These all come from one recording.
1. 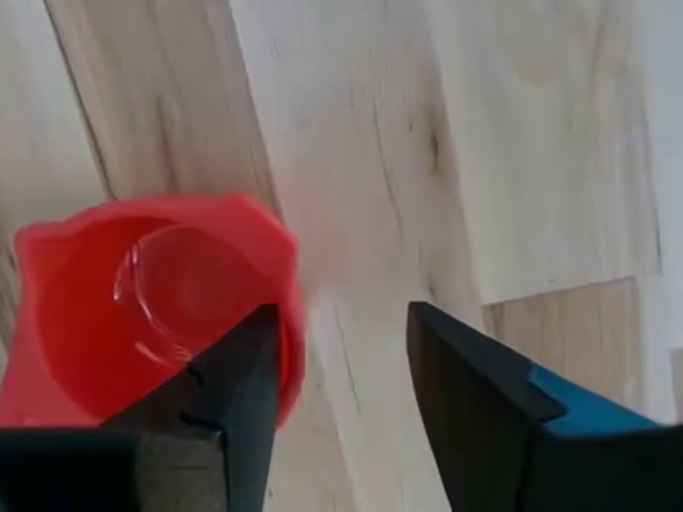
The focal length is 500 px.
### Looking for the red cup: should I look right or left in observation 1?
left

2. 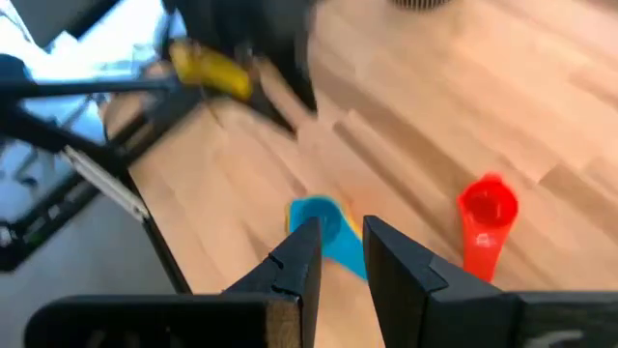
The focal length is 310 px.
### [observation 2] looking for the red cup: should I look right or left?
right

